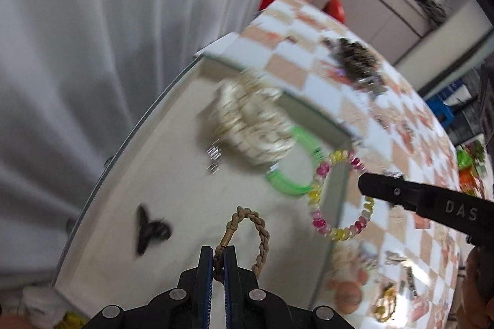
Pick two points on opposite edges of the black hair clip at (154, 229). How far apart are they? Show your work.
Real span ≈ 2.9 cm
Edges: (138, 229), (171, 229)
Span in pixels = 171 - 138 = 33 px
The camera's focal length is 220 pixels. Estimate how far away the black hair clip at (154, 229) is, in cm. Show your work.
Distance from the camera = focal length · real span / span in pixels = 220 · 2.9 / 33 = 19.3 cm
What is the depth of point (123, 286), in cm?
17.1
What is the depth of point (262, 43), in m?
0.290
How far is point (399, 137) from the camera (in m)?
0.309
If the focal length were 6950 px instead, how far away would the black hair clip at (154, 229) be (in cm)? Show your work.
Distance from the camera = focal length · real span / span in pixels = 6950 · 2.9 / 33 = 610.8 cm
